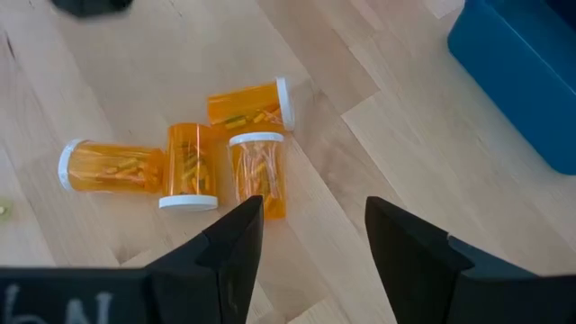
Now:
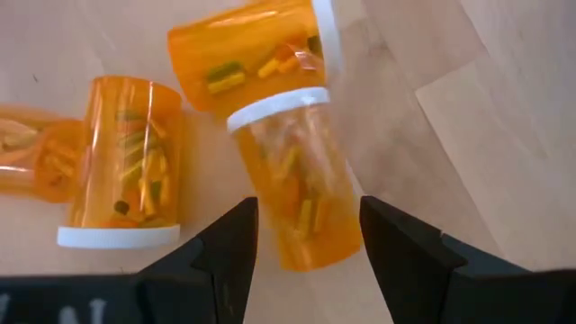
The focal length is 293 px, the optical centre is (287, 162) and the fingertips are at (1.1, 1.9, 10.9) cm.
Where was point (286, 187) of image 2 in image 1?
[260, 176]
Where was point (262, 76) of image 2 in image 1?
[255, 121]
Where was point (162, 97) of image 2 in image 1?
[203, 133]
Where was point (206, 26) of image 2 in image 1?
[226, 97]
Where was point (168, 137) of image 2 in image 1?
[207, 154]
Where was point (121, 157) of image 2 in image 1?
[182, 167]
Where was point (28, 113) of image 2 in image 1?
[132, 149]
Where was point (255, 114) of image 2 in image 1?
[243, 139]
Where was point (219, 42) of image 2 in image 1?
[232, 104]
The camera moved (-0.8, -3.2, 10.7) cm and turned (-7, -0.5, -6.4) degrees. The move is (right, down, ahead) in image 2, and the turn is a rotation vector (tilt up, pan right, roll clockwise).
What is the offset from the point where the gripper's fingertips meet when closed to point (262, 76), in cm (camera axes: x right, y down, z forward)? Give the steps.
Same point in image 1: (255, 121)
Lens distortion: small
Corrected for the turn = (255, 121) rotated by (7, 0.5, 6.4) degrees = (264, 81)
Disparity in y = 81 - 76 = 5 px, too small to triangulate
Estimated depth ≈ 12.0 cm
Right of the camera = (x - centre x) × depth / focal length = (262 - 287) × 12.0 / 293 = -1.0 cm
Down from the camera = (y - centre y) × depth / focal length = (76 - 162) × 12.0 / 293 = -3.5 cm
From the fingertips = (right, down, depth) - fingertips = (-1.0, -3.5, 12.0) - (1.1, 1.9, 10.9) = (-2.1, -5.4, 1.1) cm
Between the fingers? no
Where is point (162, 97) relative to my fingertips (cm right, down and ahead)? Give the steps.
Same point in image 1: (203, 133)
Lens distortion: small
Corrected for the turn = (203, 133) rotated by (7, 0.5, 6.4) degrees = (210, 87)
Disparity in x = 210 - 162 = 48 px
Pixels from centre = 210 - 287 = -77 px
Depth = (focal length × move right - pixels from centre × move ahead) / disparity = (293 × (-0.8) - (-77) × 10.7) / 48 = (-234.4 - (-823.9)) / 48 = 589.5 / 48 = 12.3 cm
Right of the camera = (x - centre x) × depth / focal length = (162 - 287) × 12.3 / 293 = -5.2 cm
Down from the camera = (y - centre y) × depth / focal length = (97 - 162) × 12.3 / 293 = -2.7 cm
From the fingertips = (right, down, depth) - fingertips = (-5.2, -2.7, 12.3) - (1.1, 1.9, 10.9) = (-6.3, -4.6, 1.4) cm
Between the fingers? no
